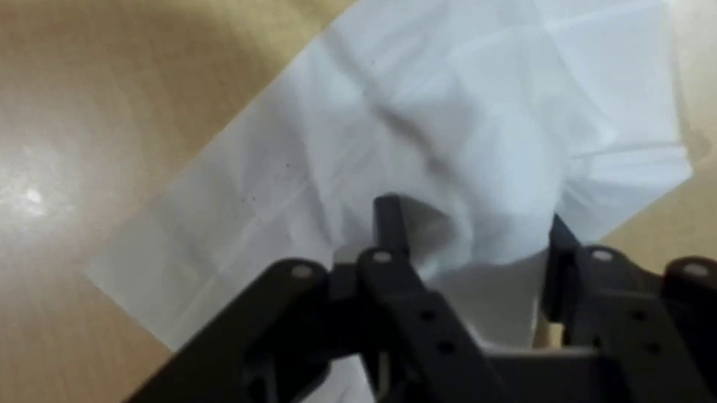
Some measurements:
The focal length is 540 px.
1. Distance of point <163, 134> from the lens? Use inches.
7 inches
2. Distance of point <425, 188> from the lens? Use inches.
6 inches
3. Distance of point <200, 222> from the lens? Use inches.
7 inches
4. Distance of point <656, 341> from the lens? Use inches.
4 inches
